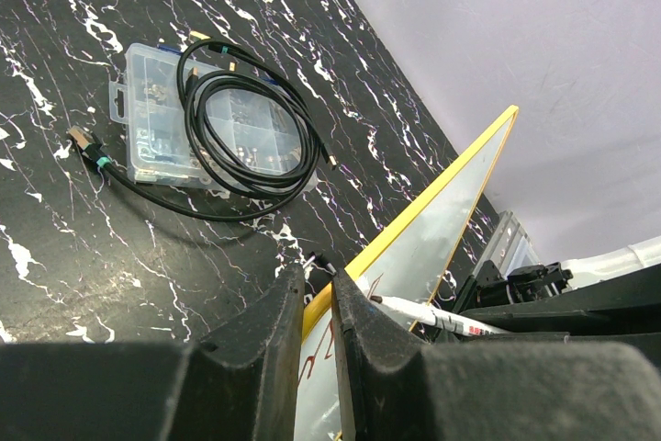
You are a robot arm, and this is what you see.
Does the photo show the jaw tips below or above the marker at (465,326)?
above

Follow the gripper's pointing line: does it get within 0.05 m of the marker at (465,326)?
no

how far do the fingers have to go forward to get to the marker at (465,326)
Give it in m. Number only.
0.02

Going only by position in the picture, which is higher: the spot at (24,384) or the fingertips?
the fingertips

